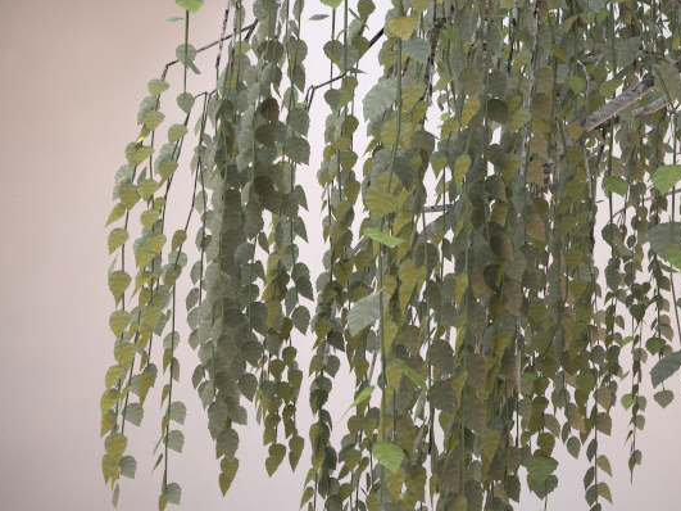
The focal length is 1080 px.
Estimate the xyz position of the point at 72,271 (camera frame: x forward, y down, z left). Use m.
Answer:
(4.34, 0.06, 0.96)

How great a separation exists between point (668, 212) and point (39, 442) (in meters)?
2.44

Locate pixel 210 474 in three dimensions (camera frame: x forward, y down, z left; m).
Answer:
(4.05, 0.78, 0.42)

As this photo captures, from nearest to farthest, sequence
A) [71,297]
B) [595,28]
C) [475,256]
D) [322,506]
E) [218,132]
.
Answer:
[475,256] → [218,132] → [595,28] → [322,506] → [71,297]

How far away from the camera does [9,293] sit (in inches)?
174

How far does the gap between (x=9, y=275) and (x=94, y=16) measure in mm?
1028

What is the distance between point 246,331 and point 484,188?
243 mm

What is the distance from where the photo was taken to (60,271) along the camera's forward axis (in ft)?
14.3

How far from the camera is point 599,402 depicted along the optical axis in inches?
39.6

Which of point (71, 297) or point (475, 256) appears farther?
point (71, 297)

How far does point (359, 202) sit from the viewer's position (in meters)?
3.99

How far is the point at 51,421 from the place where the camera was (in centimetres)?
429

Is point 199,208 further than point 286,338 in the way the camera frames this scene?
No

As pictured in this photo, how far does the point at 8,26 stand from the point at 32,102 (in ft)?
1.08

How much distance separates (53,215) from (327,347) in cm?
348

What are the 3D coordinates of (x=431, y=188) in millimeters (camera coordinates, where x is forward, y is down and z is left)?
(3899, -242, -329)

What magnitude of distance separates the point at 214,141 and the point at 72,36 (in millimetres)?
3711

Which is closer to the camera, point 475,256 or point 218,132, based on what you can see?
point 475,256

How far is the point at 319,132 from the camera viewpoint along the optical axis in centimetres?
407

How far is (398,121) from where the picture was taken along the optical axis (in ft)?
2.50

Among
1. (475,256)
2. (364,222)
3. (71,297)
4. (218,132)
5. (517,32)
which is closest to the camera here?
(475,256)

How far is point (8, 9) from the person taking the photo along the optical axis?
458 centimetres

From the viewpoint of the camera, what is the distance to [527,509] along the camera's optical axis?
3.64 m
